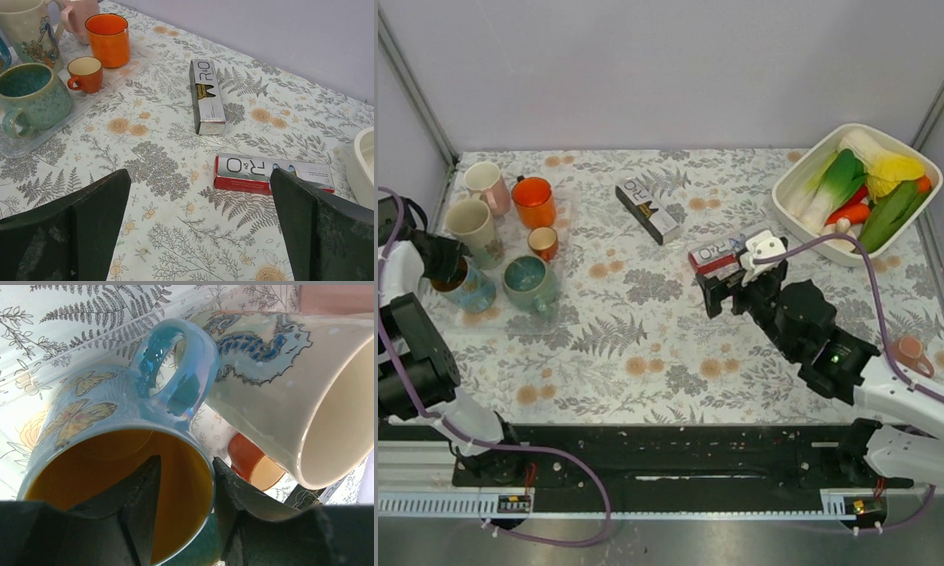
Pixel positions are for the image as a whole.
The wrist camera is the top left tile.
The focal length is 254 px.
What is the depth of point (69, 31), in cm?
55.8
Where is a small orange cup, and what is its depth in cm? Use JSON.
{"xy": [85, 73], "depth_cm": 48.3}
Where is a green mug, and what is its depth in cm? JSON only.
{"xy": [30, 96], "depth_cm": 39.5}
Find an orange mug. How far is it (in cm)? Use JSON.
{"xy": [107, 38], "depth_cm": 51.7}
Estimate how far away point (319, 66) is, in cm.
59.0
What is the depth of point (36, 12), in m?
0.448
